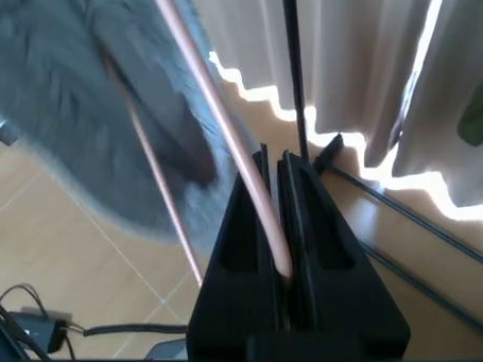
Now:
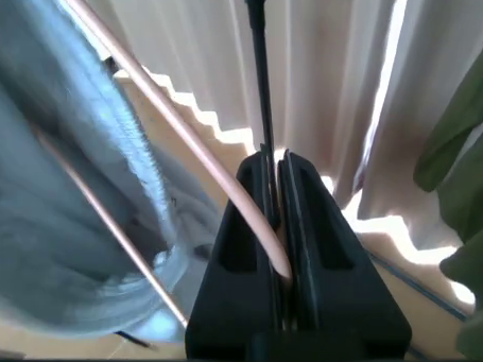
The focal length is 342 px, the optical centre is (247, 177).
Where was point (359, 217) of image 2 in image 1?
[394, 174]
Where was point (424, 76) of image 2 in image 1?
[479, 15]
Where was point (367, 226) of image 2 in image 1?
[403, 183]
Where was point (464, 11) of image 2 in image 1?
out of view
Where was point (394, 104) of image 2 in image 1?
[440, 49]
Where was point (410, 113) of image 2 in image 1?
[458, 58]
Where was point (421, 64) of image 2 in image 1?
out of view
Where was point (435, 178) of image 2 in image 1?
out of view
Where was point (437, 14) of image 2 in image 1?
out of view
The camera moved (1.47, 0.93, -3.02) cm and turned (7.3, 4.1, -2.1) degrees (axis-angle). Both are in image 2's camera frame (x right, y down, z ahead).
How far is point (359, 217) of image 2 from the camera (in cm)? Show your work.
In image 1: (394, 174)
Lens distortion: small
Corrected for the turn = (394, 174) rotated by (-7.3, -4.1, 2.1) degrees = (366, 222)
Disparity in x = 366 − 359 = 7 px, too small to triangulate
Depth ≈ 105.7 cm
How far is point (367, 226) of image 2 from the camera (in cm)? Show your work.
In image 1: (403, 183)
Lens distortion: small
Corrected for the turn = (403, 183) rotated by (-7.3, -4.1, 2.1) degrees = (375, 231)
Disparity in x = 375 − 367 = 8 px, too small to triangulate
Depth ≈ 106.2 cm
